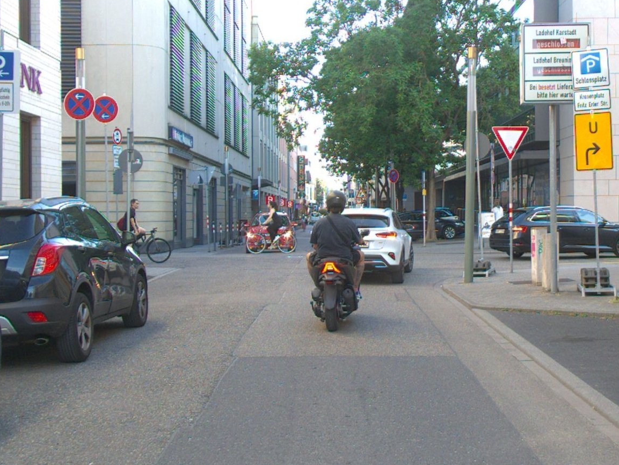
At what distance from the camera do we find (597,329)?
10602 mm

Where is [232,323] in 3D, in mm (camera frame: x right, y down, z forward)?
(-1013, 1142, 11620)

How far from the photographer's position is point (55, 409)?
7.07 meters

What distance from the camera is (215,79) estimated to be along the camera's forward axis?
1960 inches

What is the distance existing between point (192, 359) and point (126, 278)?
2104 millimetres

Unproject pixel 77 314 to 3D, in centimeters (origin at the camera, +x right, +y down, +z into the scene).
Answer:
(-231, 78, 891)

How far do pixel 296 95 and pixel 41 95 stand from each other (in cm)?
1752

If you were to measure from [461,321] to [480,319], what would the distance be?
16.9 inches

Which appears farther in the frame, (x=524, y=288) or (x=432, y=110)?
(x=432, y=110)

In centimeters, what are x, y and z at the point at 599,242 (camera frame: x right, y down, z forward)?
(856, 30, 2501)

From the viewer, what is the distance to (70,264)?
359 inches

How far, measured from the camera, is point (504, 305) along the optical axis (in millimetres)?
12990

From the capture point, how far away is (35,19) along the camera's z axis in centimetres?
2074

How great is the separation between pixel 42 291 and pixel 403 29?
88.1 feet

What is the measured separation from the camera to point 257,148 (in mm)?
76633

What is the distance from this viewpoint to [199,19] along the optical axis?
43.4 meters

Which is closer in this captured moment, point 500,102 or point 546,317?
point 546,317

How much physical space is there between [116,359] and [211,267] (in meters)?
14.2

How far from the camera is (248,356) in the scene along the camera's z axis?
938 centimetres

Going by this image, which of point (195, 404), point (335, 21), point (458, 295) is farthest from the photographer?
point (335, 21)

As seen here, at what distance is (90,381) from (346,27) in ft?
109

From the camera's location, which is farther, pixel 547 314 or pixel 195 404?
pixel 547 314

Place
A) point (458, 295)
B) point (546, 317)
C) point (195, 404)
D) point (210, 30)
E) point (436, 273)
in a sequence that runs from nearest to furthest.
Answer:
point (195, 404), point (546, 317), point (458, 295), point (436, 273), point (210, 30)
